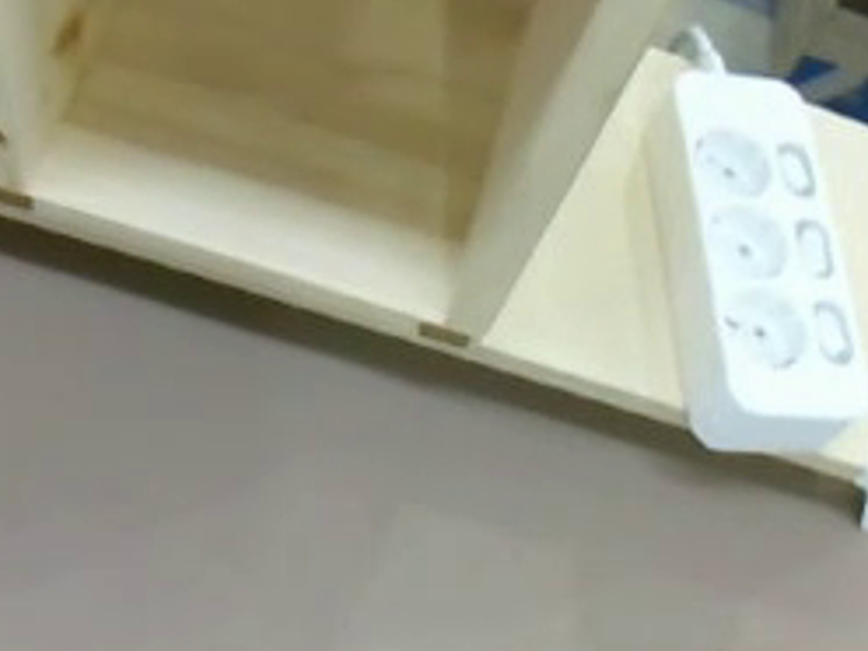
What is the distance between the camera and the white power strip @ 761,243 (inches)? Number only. 21.2
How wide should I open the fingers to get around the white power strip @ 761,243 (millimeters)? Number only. 79
